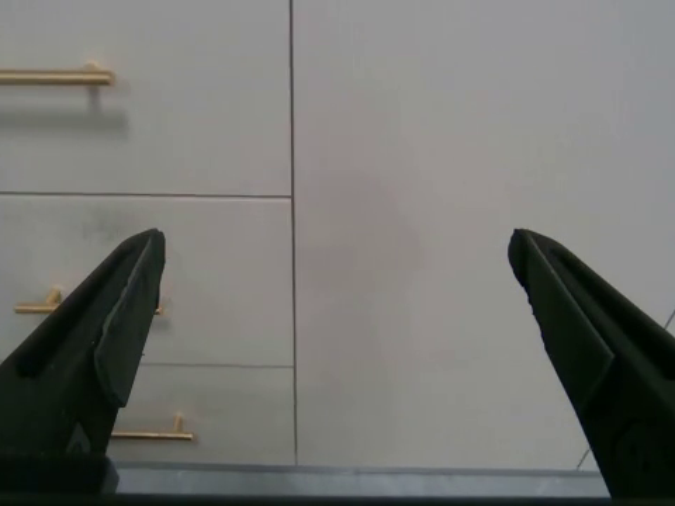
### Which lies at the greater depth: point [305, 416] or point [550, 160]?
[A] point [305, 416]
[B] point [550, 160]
A

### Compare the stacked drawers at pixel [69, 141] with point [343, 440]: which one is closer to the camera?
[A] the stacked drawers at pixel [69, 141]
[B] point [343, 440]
A

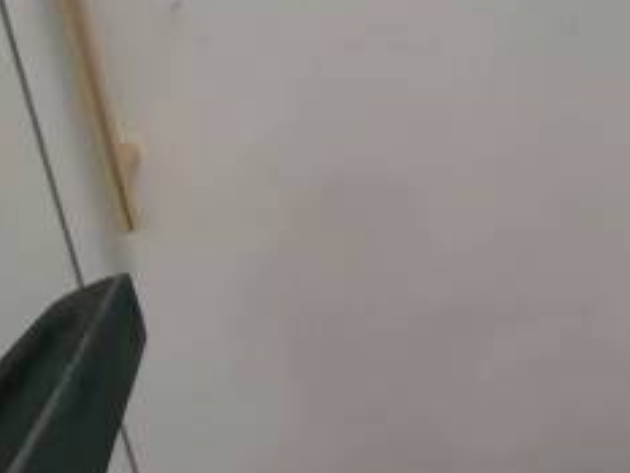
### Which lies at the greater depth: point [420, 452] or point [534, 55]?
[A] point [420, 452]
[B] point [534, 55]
A

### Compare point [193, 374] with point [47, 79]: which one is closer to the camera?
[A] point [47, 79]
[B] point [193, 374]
A

